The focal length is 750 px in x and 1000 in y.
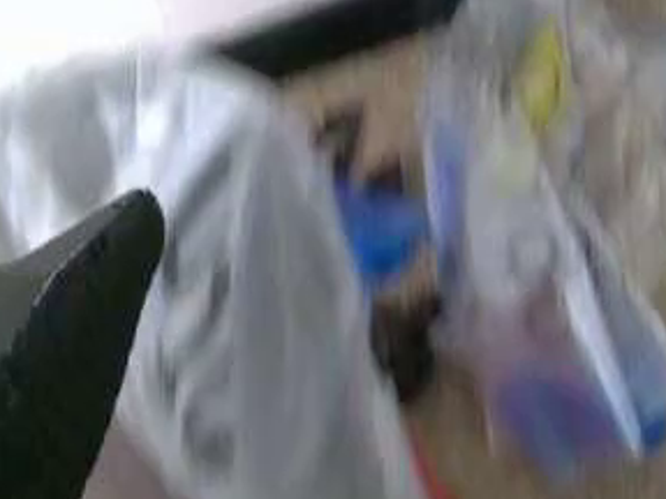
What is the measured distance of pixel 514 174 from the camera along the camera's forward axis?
38.8 cm

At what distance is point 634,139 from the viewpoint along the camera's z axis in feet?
1.403

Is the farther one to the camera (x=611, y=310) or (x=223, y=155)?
(x=611, y=310)

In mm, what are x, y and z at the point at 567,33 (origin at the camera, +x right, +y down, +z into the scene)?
(134, -92, 414)

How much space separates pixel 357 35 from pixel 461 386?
219mm

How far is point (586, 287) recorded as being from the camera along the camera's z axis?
36.4cm

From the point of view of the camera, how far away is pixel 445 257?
1.416 feet

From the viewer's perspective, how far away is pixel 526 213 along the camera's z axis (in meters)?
0.379

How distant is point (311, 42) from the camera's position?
56.7 centimetres

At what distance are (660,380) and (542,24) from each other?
16.4 centimetres

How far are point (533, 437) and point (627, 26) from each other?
0.210 meters

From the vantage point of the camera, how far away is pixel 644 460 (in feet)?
1.287

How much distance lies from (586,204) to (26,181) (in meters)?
0.260

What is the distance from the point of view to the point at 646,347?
0.363 m

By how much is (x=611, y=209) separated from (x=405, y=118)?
0.541ft

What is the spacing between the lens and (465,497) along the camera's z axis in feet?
1.405

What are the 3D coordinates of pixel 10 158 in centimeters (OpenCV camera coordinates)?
(-10.5, -2.3, 25.3)

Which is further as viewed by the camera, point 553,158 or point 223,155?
point 553,158

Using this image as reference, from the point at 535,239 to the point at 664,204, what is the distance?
0.330ft

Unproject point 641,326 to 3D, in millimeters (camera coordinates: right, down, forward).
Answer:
(153, 29, 362)
